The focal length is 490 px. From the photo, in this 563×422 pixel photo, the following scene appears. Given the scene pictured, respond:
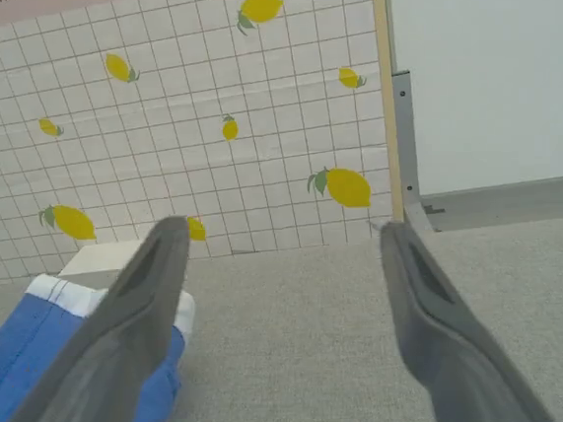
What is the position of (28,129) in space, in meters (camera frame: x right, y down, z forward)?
(-0.513, -0.165, 0.959)

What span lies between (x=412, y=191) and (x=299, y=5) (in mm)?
496

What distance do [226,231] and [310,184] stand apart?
0.207m

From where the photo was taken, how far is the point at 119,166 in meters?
0.980

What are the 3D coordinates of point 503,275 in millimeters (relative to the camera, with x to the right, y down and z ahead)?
(162, 47, 363)

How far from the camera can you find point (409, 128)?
1.049m

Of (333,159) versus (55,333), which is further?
(333,159)

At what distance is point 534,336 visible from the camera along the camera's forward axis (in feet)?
0.979

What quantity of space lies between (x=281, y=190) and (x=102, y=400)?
904 millimetres

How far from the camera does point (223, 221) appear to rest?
1013 mm

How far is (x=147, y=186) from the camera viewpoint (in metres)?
0.995

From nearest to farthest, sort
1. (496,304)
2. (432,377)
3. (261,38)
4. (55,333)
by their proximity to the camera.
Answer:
(432,377)
(55,333)
(496,304)
(261,38)

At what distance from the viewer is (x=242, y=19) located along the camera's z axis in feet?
2.727

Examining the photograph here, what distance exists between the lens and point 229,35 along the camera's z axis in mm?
845

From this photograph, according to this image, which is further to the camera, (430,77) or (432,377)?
(430,77)

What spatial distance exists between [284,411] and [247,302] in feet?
0.402

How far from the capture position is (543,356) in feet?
0.933

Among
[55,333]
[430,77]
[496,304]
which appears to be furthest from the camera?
[430,77]

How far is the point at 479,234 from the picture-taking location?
435 millimetres

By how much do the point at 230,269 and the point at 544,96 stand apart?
2.849 ft

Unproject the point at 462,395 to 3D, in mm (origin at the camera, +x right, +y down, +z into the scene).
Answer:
(27, 27, 73)

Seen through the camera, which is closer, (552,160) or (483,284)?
(483,284)

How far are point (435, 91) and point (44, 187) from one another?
0.853m
